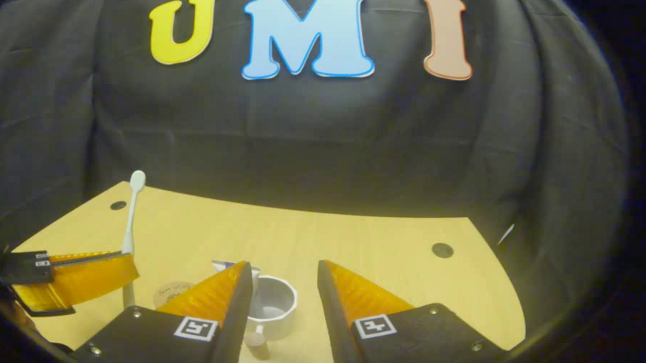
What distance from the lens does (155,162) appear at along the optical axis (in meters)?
0.694

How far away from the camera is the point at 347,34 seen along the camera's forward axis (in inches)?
18.82

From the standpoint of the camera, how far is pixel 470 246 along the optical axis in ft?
1.425

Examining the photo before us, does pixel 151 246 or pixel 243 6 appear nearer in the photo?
pixel 151 246

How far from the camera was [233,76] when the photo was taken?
0.570 metres

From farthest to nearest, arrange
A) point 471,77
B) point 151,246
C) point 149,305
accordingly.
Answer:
point 471,77, point 151,246, point 149,305

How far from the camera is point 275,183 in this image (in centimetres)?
66.3

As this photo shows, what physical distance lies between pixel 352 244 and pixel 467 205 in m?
0.423

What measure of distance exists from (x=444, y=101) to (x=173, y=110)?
2.713 feet

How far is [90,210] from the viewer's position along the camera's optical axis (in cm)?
39.8

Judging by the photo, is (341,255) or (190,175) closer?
(341,255)

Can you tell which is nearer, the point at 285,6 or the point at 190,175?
the point at 285,6

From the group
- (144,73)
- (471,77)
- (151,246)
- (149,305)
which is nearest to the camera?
(149,305)

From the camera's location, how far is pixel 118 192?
51.8 centimetres

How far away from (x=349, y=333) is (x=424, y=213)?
63.9cm

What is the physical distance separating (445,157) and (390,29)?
0.407m

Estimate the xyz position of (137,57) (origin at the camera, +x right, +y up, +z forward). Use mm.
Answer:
(-702, 543, 551)

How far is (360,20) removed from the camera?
1.493 ft

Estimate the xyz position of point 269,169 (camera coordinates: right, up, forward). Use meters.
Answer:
(-0.153, 0.037, 0.649)

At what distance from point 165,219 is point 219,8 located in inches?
29.52

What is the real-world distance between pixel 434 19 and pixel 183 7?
0.830m

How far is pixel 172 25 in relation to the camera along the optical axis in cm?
50.7

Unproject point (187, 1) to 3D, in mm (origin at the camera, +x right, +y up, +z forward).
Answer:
(-453, 738, 469)
